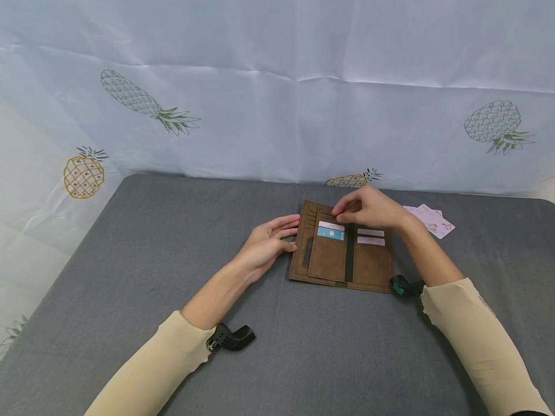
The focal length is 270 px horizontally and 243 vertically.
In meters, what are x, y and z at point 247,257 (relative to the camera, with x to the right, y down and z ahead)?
(-0.045, 0.085, 0.419)

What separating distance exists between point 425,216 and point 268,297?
379 millimetres

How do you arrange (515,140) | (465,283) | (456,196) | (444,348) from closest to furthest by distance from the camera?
(465,283), (444,348), (515,140), (456,196)

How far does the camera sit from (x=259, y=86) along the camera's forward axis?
0.41 m

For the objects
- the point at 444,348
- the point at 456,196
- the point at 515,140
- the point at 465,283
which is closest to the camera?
the point at 465,283

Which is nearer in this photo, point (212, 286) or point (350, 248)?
point (212, 286)

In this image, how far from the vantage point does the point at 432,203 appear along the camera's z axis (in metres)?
0.57

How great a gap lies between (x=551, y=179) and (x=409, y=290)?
1.501 feet

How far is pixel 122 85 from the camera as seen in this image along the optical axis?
45.9cm

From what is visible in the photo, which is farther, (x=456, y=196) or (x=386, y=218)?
(x=456, y=196)

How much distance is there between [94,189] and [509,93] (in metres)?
0.85

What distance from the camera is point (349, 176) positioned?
1.919 ft

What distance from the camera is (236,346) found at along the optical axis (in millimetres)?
401

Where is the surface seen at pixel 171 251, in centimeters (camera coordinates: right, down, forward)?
(-19.7, 9.2, 53.2)

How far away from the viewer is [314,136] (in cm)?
48.8

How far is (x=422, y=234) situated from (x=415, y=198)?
22.3 cm

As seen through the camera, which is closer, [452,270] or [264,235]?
[452,270]

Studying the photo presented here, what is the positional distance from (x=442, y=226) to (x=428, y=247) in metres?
0.20

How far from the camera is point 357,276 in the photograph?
1.545ft

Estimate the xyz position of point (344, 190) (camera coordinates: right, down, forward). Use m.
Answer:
(0.160, -0.047, 0.623)

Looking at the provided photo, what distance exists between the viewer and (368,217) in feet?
1.42

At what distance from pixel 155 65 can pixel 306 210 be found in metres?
0.36

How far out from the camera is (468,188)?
0.59 m
